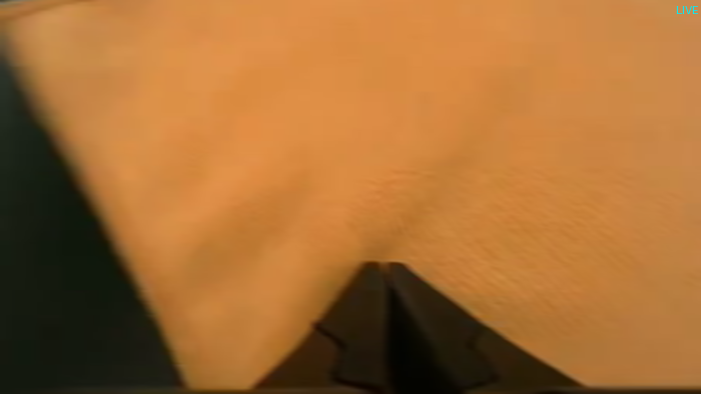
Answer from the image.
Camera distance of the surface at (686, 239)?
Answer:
Depth: 12 cm.
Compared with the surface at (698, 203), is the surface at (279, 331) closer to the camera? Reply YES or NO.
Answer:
YES
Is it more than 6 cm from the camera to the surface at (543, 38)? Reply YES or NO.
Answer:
YES
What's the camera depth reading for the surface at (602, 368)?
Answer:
It's roughly 11 cm from the lens.
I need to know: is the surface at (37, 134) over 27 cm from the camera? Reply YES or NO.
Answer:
NO
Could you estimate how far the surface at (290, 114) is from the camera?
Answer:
I'd estimate 13 cm.
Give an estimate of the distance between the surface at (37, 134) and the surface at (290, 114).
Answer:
Just about 7 cm.
